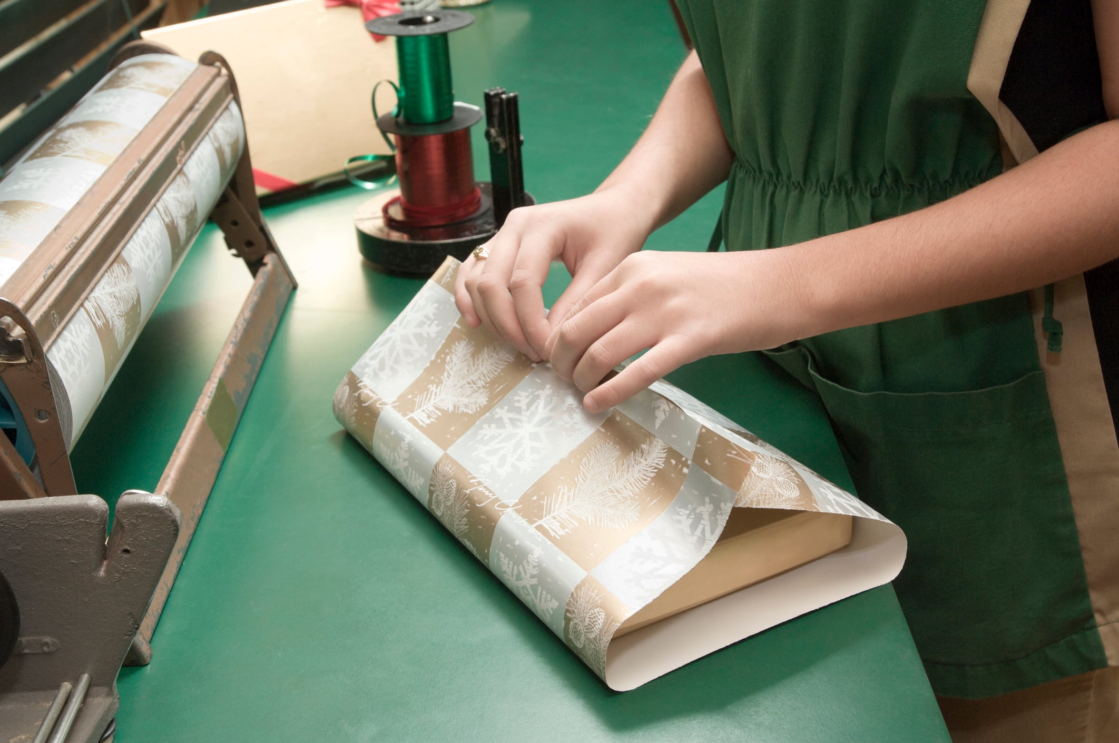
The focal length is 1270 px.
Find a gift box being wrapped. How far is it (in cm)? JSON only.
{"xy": [607, 495], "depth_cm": 76.9}
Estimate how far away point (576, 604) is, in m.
0.734
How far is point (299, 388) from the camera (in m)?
1.012
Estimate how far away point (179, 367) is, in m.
1.066
